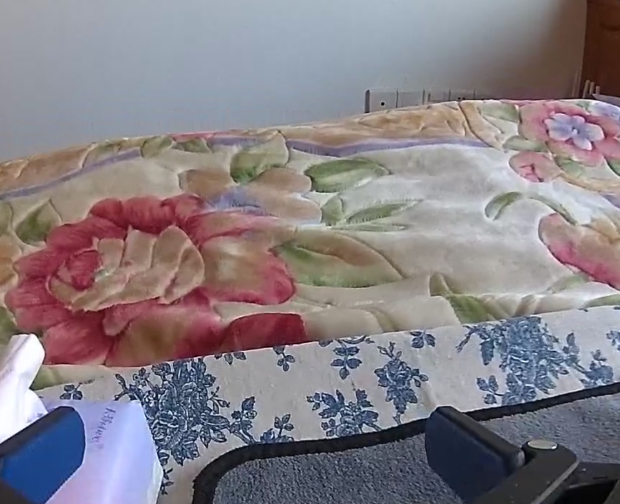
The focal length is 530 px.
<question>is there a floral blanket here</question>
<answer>Yes.</answer>
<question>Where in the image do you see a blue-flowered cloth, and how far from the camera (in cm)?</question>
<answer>x=325, y=387, 30 cm</answer>
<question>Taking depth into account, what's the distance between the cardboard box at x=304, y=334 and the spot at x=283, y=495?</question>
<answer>Not in the image.</answer>
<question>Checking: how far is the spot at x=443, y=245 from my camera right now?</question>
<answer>Approx. 47 cm.</answer>
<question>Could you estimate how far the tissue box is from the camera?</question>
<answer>Approx. 19 cm.</answer>
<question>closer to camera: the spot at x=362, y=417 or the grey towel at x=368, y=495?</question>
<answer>The grey towel at x=368, y=495.</answer>
